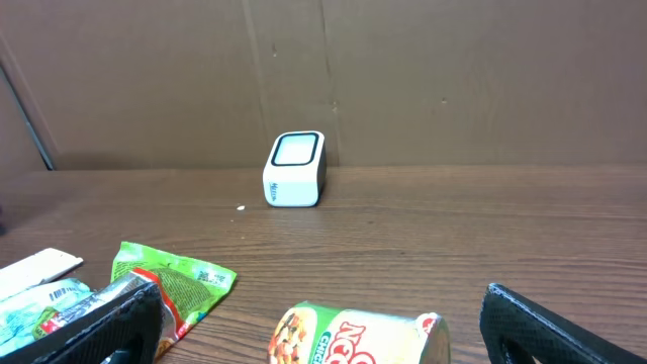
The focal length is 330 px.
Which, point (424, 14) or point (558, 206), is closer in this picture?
point (558, 206)

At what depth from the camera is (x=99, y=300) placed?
29.2cm

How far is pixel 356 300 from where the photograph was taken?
0.336 meters

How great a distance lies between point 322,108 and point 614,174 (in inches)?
18.68

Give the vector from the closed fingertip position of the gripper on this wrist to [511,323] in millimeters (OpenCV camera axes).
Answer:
(47, 0, -15)

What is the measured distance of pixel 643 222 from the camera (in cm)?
38.4

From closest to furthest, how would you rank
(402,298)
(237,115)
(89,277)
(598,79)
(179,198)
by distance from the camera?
(402,298) < (89,277) < (598,79) < (179,198) < (237,115)

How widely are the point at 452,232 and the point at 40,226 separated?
69.3 centimetres

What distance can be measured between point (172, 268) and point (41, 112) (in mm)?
763

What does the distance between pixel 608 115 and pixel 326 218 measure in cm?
46.0

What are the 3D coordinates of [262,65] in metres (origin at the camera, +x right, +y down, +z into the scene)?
(-0.109, -0.216, 0.614)

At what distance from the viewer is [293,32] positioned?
57.3cm

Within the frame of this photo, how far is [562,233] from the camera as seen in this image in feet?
1.267

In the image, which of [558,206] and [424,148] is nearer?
[558,206]

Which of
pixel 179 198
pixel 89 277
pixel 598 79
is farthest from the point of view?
pixel 179 198

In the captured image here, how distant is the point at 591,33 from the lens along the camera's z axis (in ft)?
1.510

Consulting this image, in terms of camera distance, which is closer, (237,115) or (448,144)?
(448,144)

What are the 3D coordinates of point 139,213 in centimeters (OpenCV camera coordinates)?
(-32.3, 5.9, 58.0)

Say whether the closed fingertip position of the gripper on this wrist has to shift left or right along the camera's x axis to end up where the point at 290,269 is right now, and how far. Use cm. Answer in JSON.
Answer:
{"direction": "left", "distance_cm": 3.6}

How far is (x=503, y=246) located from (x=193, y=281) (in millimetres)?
354

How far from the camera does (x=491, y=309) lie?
0.292 ft

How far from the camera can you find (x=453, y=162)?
594mm

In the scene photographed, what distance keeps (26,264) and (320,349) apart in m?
0.456

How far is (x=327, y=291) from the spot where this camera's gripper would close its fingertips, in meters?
0.272

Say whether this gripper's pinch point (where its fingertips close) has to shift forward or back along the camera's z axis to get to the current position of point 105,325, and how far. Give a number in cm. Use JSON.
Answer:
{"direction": "back", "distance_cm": 2.4}

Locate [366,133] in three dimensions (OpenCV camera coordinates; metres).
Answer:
(0.086, -0.088, 0.617)

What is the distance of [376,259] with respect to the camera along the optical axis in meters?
0.391
